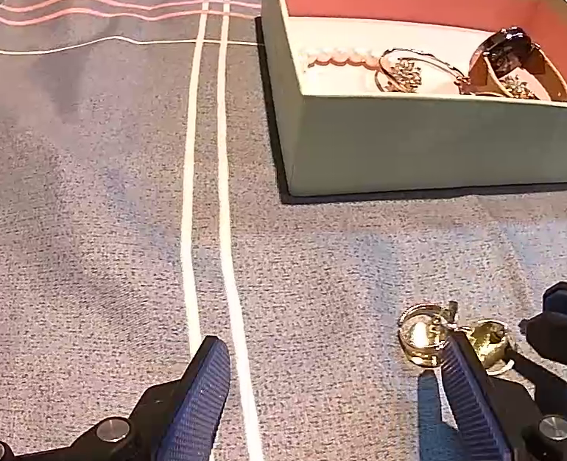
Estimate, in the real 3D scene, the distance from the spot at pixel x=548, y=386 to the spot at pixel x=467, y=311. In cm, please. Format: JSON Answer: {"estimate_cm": 3.9}
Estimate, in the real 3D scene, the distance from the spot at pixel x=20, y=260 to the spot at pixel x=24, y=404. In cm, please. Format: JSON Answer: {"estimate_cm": 5.1}
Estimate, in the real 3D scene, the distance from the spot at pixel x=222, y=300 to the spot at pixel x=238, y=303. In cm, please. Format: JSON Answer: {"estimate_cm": 0.5}
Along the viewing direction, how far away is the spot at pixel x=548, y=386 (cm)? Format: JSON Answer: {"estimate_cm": 12.4}
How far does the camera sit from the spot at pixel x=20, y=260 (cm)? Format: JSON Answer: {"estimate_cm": 13.9}
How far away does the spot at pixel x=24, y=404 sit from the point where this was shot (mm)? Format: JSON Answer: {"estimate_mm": 110}
